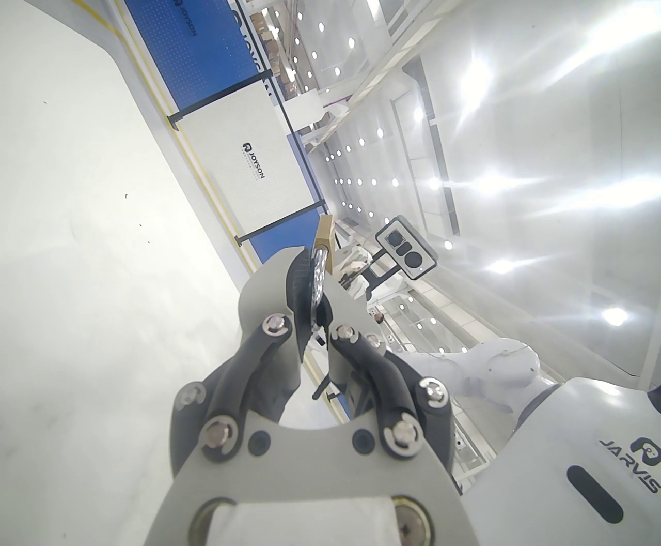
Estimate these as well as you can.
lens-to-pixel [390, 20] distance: 3.6 m
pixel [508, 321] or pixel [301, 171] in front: pixel [301, 171]
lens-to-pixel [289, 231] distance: 3.1 m
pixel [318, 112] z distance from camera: 5.7 m
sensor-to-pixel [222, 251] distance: 2.5 m
